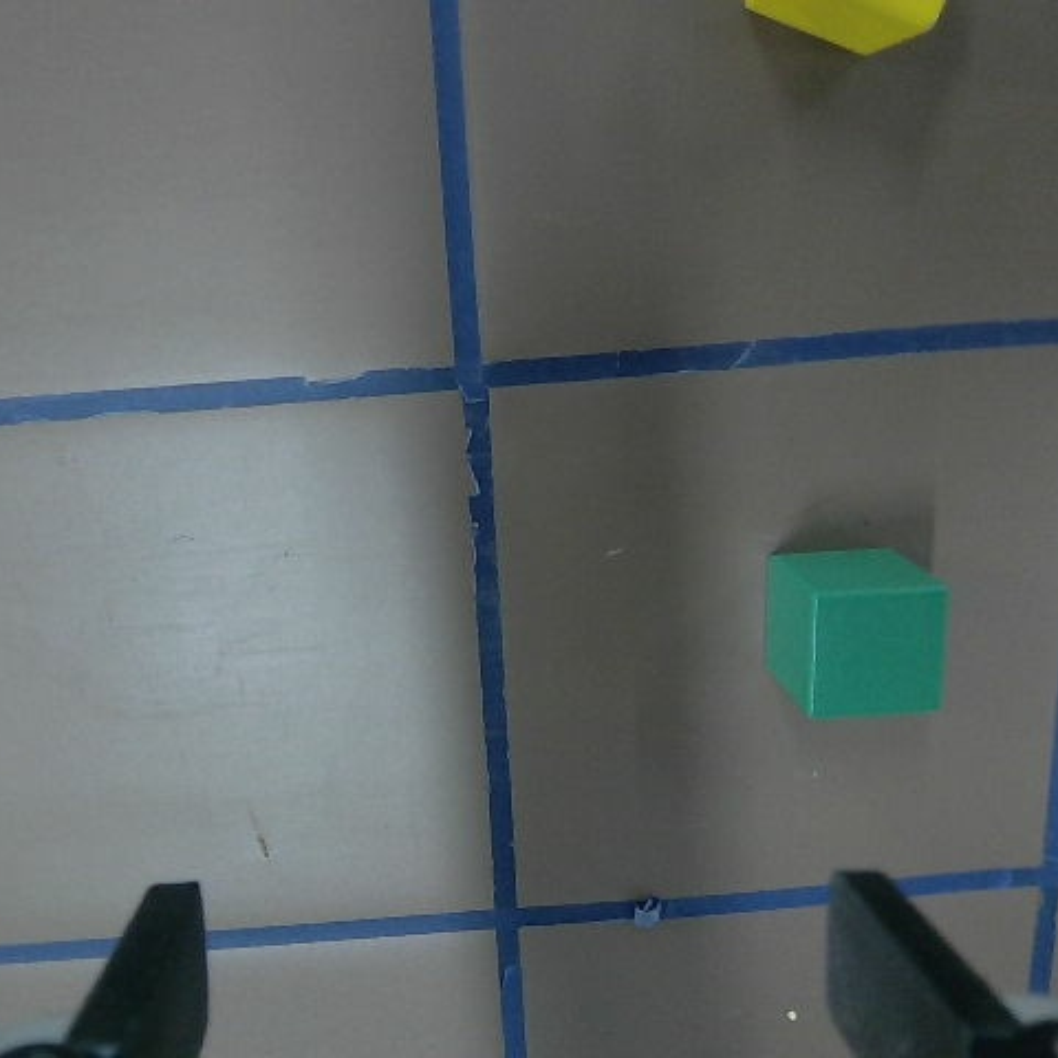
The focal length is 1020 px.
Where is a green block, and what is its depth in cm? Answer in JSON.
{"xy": [856, 618], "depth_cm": 36.1}
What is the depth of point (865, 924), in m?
0.132
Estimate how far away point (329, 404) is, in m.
0.389
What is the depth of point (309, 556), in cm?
40.5
